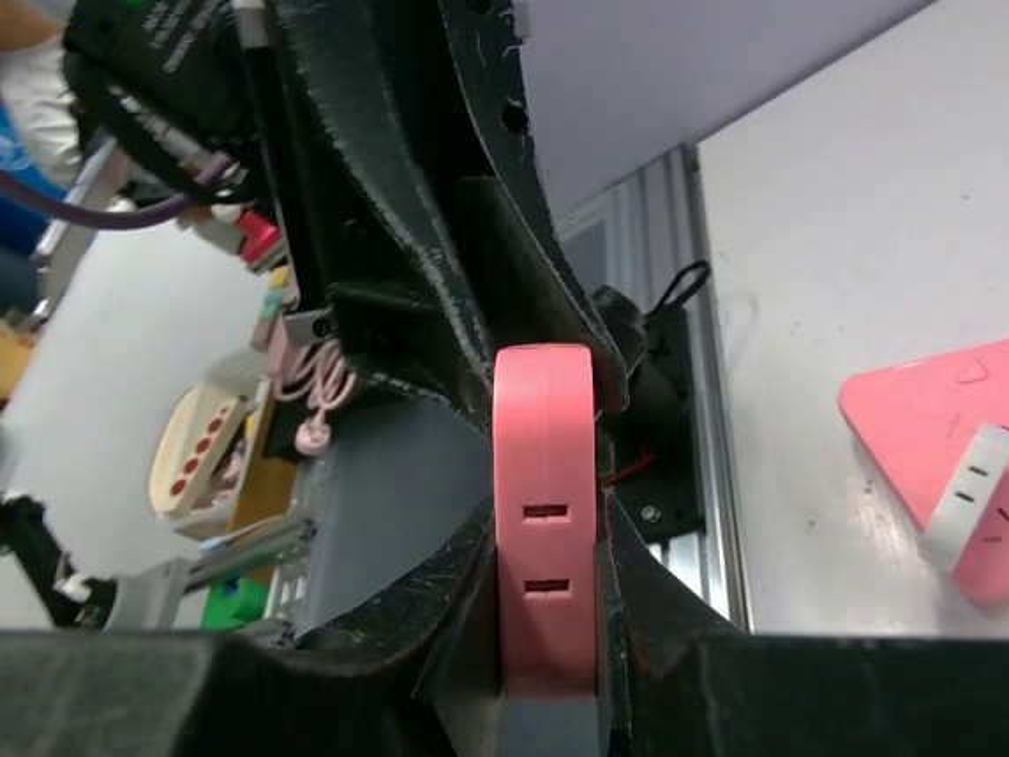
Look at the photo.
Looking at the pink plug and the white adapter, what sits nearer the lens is the pink plug.
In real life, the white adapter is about 3 inches long.
